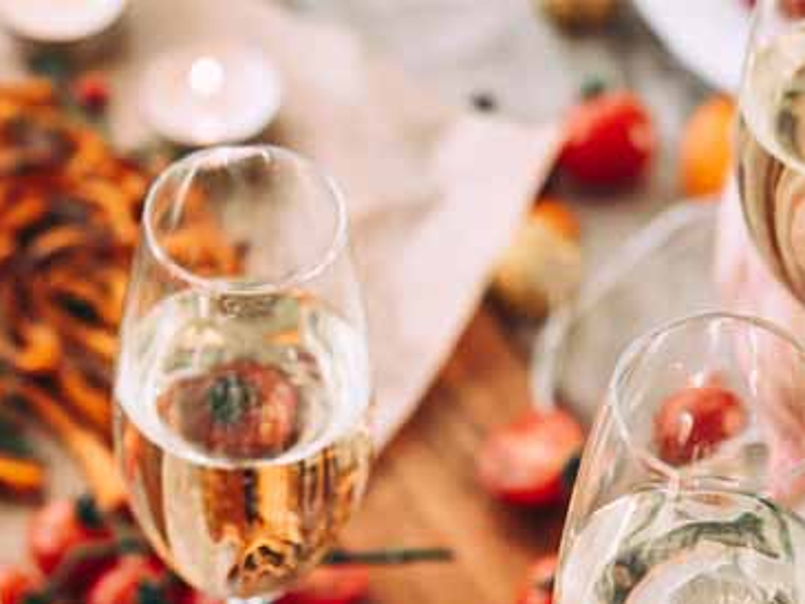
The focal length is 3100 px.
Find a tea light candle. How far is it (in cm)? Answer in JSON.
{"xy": [210, 93], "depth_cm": 95.6}
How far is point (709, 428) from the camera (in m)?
0.663
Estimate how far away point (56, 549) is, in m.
0.854
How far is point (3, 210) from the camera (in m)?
0.926
